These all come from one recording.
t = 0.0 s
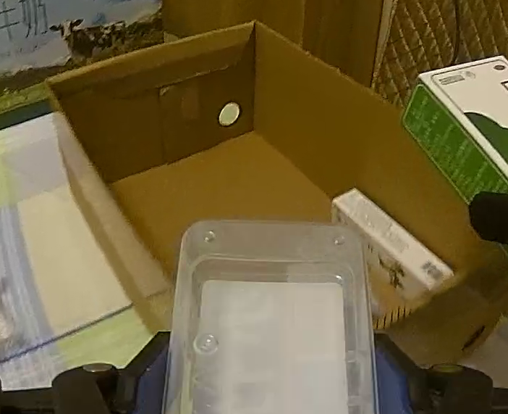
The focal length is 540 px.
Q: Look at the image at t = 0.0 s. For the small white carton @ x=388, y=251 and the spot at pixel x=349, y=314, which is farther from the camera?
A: The small white carton @ x=388, y=251.
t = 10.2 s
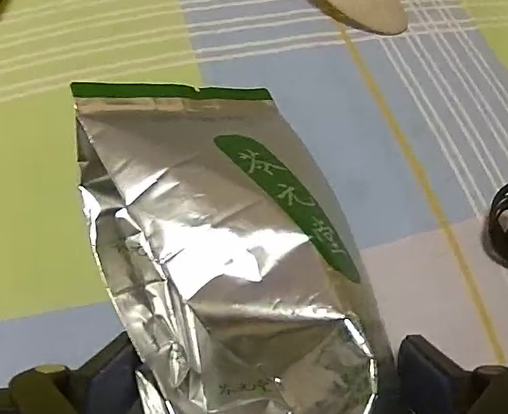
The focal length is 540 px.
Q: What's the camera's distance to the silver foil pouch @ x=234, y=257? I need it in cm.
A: 13.4 cm.
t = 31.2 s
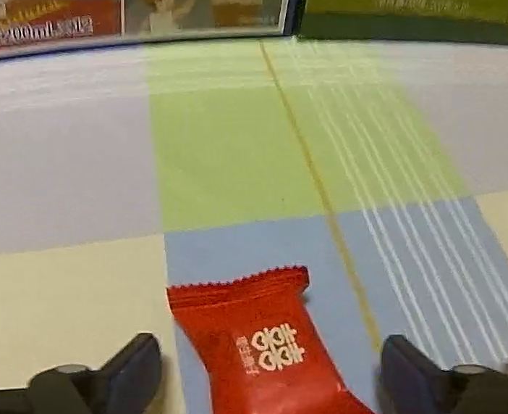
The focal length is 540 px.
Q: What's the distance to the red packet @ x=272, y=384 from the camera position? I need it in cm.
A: 14.9 cm.
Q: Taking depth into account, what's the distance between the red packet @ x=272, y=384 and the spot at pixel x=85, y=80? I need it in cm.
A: 19.9 cm.
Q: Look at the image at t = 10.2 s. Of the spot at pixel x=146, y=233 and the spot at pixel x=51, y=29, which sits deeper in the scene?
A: The spot at pixel x=51, y=29.
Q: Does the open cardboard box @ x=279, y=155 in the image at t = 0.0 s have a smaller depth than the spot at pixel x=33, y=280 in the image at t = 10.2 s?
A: No.
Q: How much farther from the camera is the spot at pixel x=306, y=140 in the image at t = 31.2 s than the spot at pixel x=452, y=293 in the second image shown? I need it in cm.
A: 7.9 cm.
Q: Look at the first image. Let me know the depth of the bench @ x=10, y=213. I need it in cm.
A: 48.9 cm.
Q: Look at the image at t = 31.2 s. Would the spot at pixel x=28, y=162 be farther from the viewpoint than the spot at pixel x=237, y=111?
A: No.
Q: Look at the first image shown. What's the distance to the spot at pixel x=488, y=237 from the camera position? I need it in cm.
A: 18.9 cm.
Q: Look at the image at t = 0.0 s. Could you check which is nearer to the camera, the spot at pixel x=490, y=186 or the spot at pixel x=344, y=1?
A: The spot at pixel x=490, y=186.
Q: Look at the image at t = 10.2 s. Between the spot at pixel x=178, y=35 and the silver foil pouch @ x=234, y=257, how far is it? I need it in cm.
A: 13.5 cm.
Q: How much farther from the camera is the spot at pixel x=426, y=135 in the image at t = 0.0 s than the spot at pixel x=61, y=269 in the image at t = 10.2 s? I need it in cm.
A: 4.3 cm.
